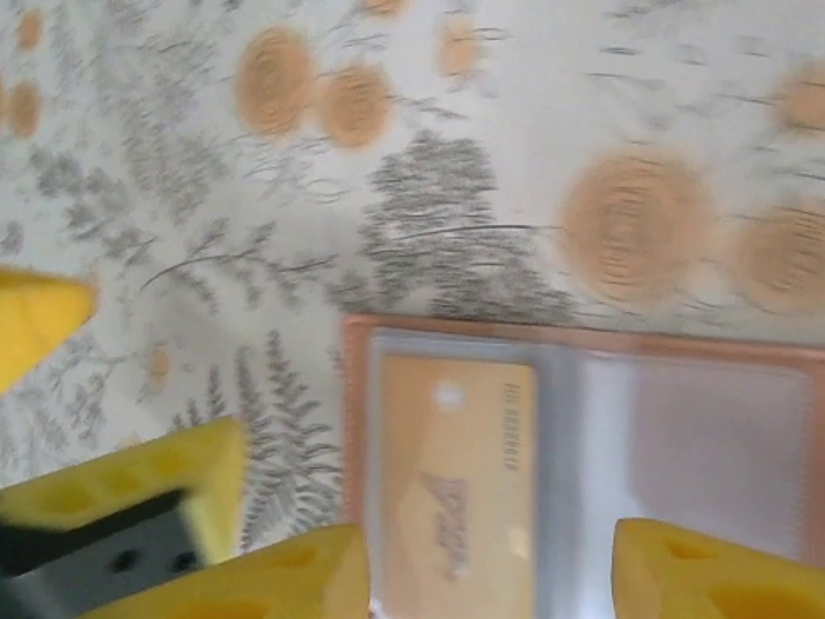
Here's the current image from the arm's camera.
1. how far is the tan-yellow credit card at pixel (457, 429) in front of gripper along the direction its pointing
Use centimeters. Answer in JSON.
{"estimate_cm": 10.2}
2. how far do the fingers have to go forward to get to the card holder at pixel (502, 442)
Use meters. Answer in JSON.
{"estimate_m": 0.093}
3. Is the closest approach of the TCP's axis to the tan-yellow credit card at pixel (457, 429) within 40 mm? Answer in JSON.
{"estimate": false}
